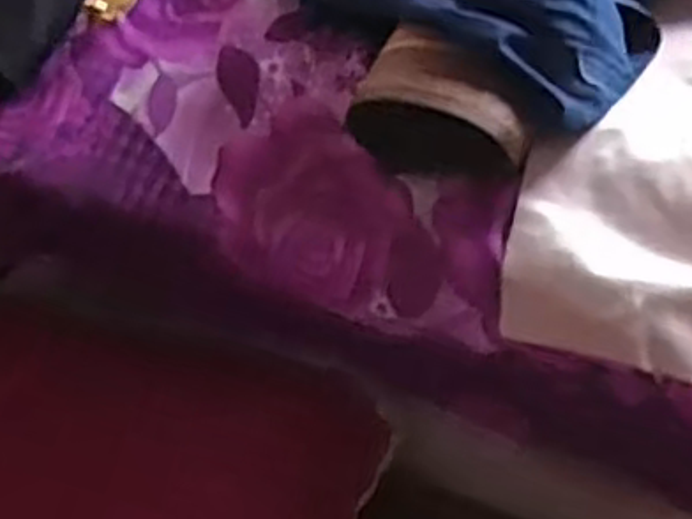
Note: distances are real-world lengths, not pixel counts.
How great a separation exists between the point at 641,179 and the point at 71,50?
19.63 inches

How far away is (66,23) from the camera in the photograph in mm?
946

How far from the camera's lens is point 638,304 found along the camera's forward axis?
2.292 feet

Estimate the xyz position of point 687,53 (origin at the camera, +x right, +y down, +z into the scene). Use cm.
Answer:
(26.8, -16.1, 80.8)

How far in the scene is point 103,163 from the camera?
2.905 ft

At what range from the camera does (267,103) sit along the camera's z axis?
86.7 cm

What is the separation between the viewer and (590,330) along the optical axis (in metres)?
0.708

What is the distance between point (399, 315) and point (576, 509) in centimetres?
48.8

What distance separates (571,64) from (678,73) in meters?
0.092

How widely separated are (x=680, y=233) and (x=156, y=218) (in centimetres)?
40.1

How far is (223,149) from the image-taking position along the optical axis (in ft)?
2.822

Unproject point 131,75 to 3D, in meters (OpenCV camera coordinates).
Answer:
(-0.177, -0.155, 0.914)

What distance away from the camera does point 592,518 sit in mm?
1151

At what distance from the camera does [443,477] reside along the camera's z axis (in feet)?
3.880

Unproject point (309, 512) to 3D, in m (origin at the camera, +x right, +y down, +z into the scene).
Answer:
(-0.027, 0.202, 0.887)

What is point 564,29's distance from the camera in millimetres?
748
